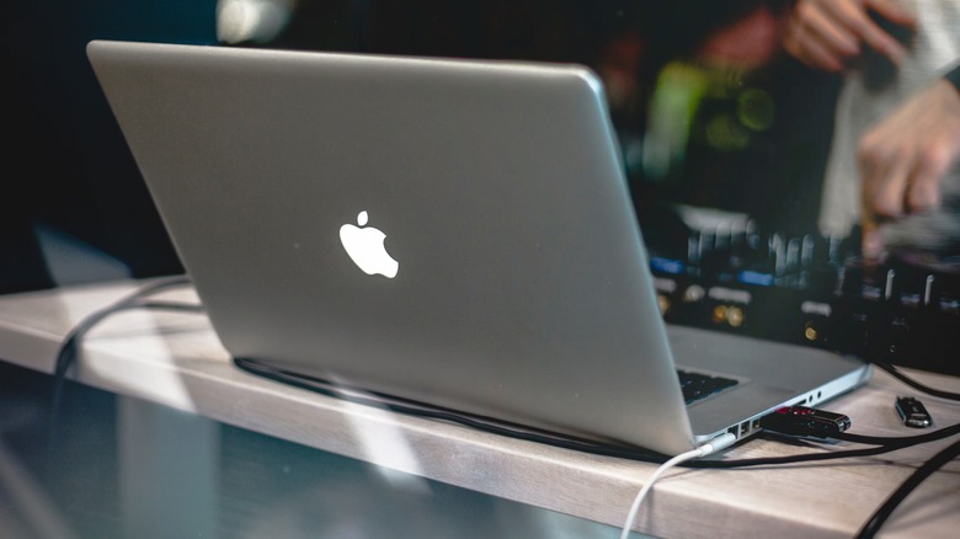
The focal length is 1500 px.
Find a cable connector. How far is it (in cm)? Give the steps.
Location: (805, 422)
Edge pixels: (761, 420), (849, 423)
Size in the image = √((849 - 761)² + (423 - 420)²) = 88 px
Real size ≈ 4.9 cm
Depth = focal length · real size / size in the image = 1500 · 4.9 / 88 = 83.5 cm
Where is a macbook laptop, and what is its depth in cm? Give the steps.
Location: (432, 239)
Edge pixels: (94, 67), (826, 399)
Size in the image = √((826 - 94)² + (399 - 67)²) = 804 px
Real size ≈ 43.1 cm
Depth = focal length · real size / size in the image = 1500 · 43.1 / 804 = 80.4 cm
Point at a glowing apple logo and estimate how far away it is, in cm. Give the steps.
Location: (367, 247)
Edge pixels: (348, 224), (392, 278)
Size in the image = √((392 - 348)² + (278 - 224)²) = 70 px
Real size ≈ 3.8 cm
Depth = focal length · real size / size in the image = 1500 · 3.8 / 70 = 81.4 cm
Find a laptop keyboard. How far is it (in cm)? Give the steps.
Location: (702, 385)
Edge pixels: (681, 385), (736, 384)
Size in the image = √((736 - 681)² + (385 - 384)²) = 55 px
Real size ≈ 3.3 cm
Depth = focal length · real size / size in the image = 1500 · 3.3 / 55 = 90.0 cm
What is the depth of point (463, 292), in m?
0.80
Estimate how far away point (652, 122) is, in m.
1.14
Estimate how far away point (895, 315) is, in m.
1.01
